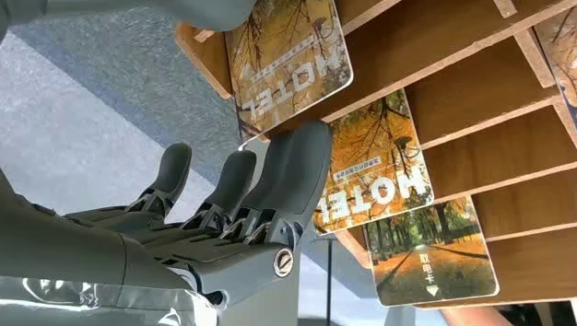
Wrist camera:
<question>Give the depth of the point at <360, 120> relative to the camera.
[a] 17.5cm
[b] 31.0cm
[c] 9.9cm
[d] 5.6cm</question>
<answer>[a] 17.5cm</answer>
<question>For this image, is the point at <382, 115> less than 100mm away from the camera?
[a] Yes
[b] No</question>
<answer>[b] No</answer>
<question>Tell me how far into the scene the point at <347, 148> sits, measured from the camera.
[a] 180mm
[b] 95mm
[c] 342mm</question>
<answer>[a] 180mm</answer>
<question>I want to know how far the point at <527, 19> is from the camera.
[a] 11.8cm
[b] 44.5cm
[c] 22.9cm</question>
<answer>[a] 11.8cm</answer>
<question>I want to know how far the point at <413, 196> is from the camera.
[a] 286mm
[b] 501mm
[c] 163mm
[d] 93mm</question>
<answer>[c] 163mm</answer>
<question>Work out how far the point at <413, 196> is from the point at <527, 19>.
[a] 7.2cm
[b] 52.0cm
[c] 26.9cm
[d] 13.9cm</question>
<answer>[a] 7.2cm</answer>
